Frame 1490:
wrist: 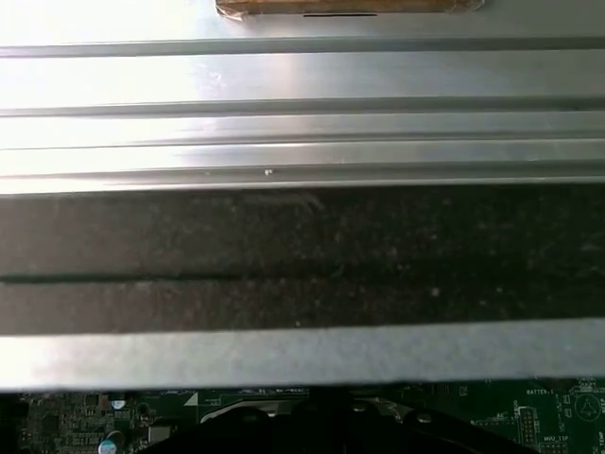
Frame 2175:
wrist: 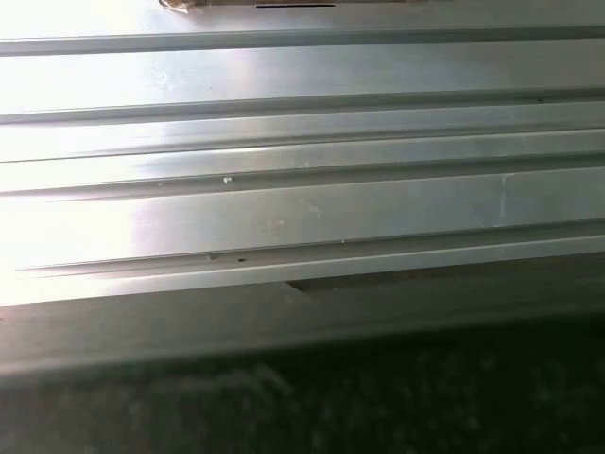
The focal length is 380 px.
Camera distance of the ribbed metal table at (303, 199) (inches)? 8.1 inches.
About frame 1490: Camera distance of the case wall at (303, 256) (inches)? 1.4 inches.
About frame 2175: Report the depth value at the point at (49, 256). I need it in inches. 7.6 inches.
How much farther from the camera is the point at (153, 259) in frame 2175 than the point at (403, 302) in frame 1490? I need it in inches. 6.4 inches.
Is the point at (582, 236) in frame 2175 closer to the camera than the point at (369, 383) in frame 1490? No.
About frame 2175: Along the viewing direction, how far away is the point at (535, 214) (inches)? 8.5 inches.
